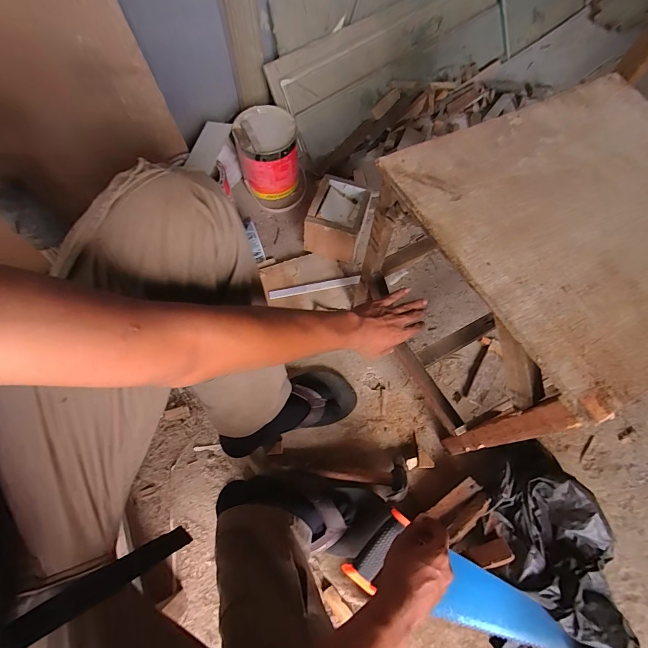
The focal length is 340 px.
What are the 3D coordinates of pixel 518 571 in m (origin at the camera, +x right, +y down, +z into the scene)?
(0.312, 0.399, 0.552)

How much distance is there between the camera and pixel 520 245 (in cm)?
35.9

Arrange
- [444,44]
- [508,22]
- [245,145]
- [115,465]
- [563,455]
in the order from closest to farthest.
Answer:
[115,465], [563,455], [245,145], [444,44], [508,22]

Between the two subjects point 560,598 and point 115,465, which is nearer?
point 115,465

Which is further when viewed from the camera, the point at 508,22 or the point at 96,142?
the point at 508,22

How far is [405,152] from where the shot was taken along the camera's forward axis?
16.08 inches

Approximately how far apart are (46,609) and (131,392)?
0.596 feet

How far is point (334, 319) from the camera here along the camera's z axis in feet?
1.438

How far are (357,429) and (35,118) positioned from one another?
0.817m

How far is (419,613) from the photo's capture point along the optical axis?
0.399 metres

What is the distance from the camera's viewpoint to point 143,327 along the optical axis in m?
0.247

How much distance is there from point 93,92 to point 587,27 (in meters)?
1.713

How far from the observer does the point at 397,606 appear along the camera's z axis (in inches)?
14.71

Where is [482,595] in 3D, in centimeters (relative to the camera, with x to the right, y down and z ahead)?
(24.8, 42.4, 53.5)

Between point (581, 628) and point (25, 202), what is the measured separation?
1.047 metres

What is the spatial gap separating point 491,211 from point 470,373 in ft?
1.458

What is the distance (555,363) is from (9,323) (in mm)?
399

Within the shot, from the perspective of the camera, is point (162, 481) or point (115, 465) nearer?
point (115, 465)

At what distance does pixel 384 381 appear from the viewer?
729 millimetres

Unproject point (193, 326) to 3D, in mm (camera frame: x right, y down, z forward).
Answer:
(-106, 2, 278)

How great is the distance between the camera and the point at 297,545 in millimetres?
501

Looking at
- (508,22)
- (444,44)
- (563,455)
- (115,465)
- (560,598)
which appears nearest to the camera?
(115,465)

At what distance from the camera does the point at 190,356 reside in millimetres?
280
